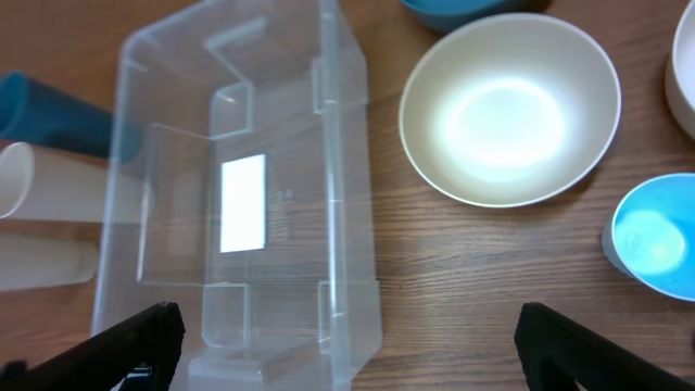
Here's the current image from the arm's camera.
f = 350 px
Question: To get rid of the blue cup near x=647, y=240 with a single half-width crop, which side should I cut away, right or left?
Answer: Right

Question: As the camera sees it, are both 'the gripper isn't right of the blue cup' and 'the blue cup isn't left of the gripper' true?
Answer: Yes

